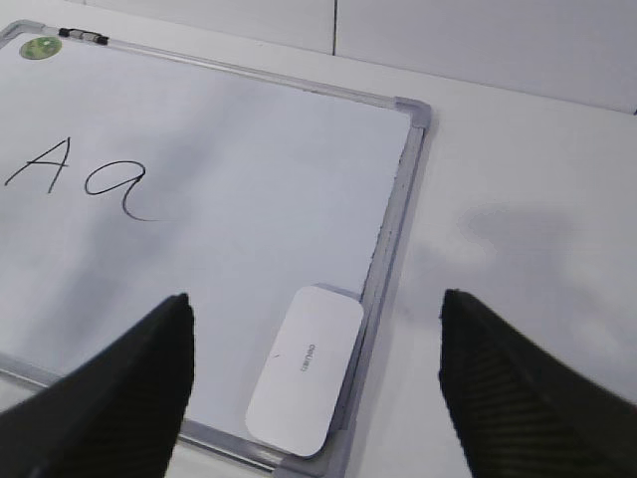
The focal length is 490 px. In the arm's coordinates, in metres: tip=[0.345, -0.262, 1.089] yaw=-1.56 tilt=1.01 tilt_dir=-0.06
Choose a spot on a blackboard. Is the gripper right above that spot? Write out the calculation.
Blackboard: at (397, 220)
Spot straight below the gripper: (271, 470)
Gap right in the image ≈ 0.123 m
Gap up in the image ≈ 0.231 m
Image right, in the arm's axes = (cos(yaw), sin(yaw)) = (cos(-1.56), sin(-1.56)) = (0.011, -1.000)
Image up, in the arm's axes = (-sin(yaw), cos(yaw)) = (1.000, 0.011)
Move = gap right × image right + gap up × image up = 0.123 × (0.011, -1.000) + 0.231 × (1.000, 0.011) = (0.232, -0.120) m
New position = tip + move = (0.345, -0.262) + (0.232, -0.120) = (0.577, -0.382) m
Distance to move = √(0.232² + (-0.120)²) = 0.261 m
Lined up (within 0.02 m)? 0.261 ≥ 0.02, so no
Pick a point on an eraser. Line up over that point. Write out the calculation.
Eraser: at (306, 369)
Spot straight below the gripper: (271, 470)
Gap right in the image ≈ 0.024 m
Gap up in the image ≈ 0.067 m
Image right, in the arm's axes = (cos(yaw), sin(yaw)) = (cos(-1.56), sin(-1.56)) = (0.011, -1.000)
Image up, in the arm's axes = (-sin(yaw), cos(yaw)) = (1.000, 0.011)
Move = gap right × image right + gap up × image up = 0.024 × (0.011, -1.000) + 0.067 × (1.000, 0.011) = (0.067, -0.023) m
New position = tip + move = (0.345, -0.262) + (0.067, -0.023) = (0.412, -0.285) m
Distance to move = √(0.067² + (-0.023)²) = 0.071 m
Lined up before moving (within 0.02 m)? 0.071 ≥ 0.02, so no
